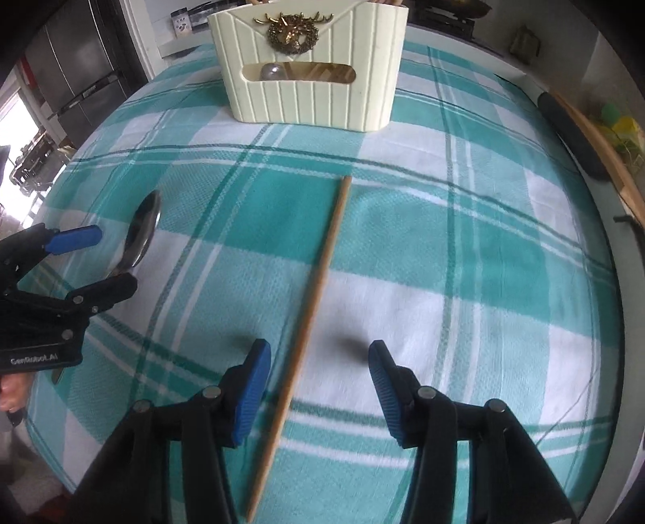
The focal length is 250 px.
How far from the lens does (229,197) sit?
167 millimetres

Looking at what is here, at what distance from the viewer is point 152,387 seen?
4.59 inches

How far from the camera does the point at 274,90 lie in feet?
0.547

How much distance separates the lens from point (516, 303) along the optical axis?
131 mm

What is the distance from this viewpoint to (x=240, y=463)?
102 millimetres

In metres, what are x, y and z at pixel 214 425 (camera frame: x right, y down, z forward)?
(-0.033, 0.046, 0.064)

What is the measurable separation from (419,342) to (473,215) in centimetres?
11.0

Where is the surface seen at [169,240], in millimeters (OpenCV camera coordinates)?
(-107, -27, 155)

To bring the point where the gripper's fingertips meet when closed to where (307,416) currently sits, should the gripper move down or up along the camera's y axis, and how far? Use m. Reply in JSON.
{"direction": "down", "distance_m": 0.035}

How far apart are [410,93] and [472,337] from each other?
29.0 cm

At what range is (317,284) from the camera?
0.139m

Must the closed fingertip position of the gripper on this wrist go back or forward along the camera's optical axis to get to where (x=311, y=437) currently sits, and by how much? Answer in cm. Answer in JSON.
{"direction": "back", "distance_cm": 2.0}

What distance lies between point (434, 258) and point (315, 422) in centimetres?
12.0

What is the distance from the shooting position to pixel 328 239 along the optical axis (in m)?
0.149

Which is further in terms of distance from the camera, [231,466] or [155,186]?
[155,186]

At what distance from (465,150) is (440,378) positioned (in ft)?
0.686

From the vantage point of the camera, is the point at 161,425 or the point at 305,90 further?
the point at 305,90

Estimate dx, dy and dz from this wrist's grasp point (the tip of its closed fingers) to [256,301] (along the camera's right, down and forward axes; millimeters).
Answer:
(-36, -24, 9)

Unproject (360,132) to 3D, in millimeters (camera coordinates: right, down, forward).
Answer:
(39, -133, 194)

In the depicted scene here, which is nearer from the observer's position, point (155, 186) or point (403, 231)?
point (403, 231)

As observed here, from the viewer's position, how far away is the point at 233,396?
0.250ft

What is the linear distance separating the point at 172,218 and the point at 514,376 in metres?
0.268

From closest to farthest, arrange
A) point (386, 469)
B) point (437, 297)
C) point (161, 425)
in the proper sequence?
point (161, 425) → point (386, 469) → point (437, 297)

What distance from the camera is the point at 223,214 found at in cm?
16.2

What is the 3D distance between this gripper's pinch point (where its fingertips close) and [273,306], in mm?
34

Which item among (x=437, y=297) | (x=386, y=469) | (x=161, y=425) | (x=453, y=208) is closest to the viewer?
(x=161, y=425)

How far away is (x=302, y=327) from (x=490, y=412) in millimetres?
100
